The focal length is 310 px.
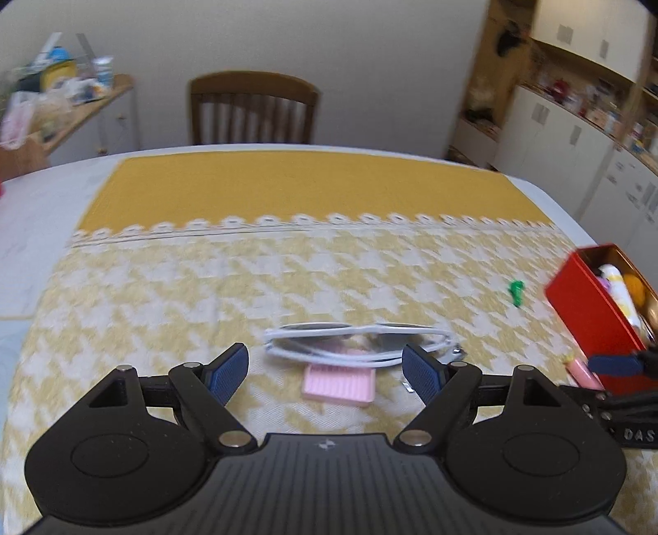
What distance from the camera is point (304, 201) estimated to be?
328 millimetres

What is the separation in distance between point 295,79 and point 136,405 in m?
0.95

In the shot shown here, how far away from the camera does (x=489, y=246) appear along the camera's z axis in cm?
33.0

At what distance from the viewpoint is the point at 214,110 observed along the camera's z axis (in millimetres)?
897

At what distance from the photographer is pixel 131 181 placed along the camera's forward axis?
32.0cm

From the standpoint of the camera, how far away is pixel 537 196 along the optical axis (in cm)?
50.6

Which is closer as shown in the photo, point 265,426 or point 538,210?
point 265,426

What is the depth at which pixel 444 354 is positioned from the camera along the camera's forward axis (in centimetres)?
21.1

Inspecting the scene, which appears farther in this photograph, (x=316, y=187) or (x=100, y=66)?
(x=100, y=66)

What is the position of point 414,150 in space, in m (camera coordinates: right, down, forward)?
(0.391, -0.543, 1.242)

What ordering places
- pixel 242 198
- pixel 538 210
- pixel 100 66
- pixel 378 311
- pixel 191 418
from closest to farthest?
pixel 191 418, pixel 378 311, pixel 242 198, pixel 538 210, pixel 100 66

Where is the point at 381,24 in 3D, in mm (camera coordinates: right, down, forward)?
(200, -885, 815)

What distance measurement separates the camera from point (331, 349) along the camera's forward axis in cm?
19.1

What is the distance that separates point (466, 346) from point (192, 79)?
1073 millimetres

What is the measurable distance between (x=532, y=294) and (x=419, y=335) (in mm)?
177

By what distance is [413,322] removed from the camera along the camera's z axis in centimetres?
23.4

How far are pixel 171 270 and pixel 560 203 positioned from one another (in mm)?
2398

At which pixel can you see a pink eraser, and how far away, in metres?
(339, 383), 0.182 metres
